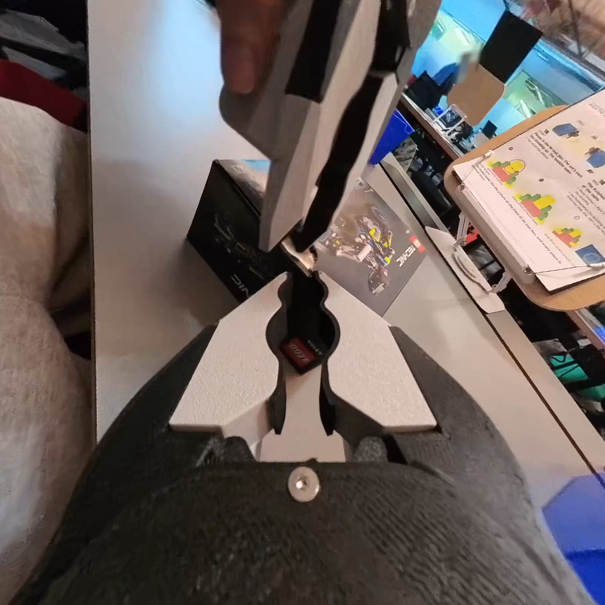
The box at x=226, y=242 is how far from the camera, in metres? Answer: Around 0.180 metres.
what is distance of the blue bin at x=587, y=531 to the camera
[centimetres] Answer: I'd estimate 19.7 centimetres.
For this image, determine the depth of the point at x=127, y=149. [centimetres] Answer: 22.1 centimetres from the camera.
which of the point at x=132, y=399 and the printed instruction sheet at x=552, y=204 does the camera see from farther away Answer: It would be the printed instruction sheet at x=552, y=204.
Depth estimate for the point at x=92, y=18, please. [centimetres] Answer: It's roughly 29.3 centimetres from the lens.
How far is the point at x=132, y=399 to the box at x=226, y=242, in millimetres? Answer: About 129 millimetres apart.
